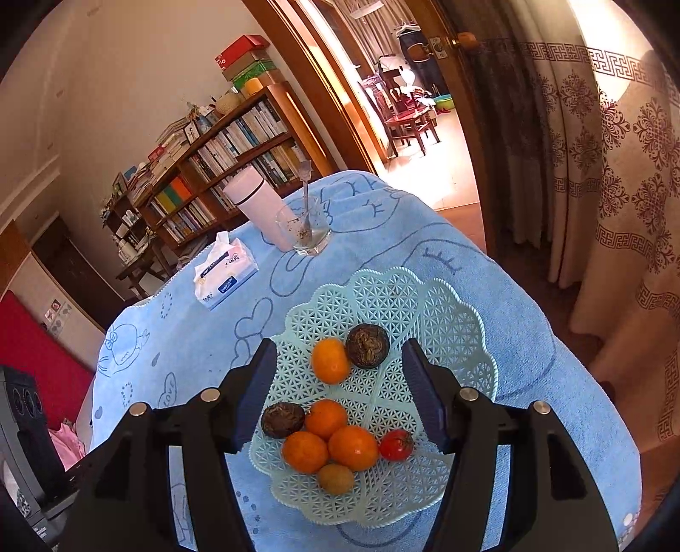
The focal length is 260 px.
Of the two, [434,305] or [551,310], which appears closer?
[434,305]

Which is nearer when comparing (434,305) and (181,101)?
(434,305)

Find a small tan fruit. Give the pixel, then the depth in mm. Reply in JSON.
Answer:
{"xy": [336, 478], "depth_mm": 148}

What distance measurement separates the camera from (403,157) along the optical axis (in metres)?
2.473

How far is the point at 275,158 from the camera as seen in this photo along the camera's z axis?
128.7cm

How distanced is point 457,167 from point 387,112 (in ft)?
3.552

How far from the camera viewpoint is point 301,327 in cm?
26.3

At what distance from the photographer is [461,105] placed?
47.1cm

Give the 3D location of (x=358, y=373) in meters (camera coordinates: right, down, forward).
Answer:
(0.020, 0.091, 0.238)

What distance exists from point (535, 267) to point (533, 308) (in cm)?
99.5

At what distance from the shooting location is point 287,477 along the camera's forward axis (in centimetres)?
16.6

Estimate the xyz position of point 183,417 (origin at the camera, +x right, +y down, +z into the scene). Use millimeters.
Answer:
(-47, 43, 62)

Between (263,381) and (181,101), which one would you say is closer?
(263,381)

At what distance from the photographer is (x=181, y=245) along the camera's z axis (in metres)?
2.005

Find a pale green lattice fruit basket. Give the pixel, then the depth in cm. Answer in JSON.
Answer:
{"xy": [383, 293], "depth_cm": 24.1}

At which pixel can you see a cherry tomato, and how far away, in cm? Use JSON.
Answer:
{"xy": [396, 444], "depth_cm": 15.7}

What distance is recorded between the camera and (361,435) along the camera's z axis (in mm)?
171

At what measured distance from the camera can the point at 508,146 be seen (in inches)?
28.13

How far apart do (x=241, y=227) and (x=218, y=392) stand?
558mm

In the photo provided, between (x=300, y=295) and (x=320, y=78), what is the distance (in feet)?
4.078
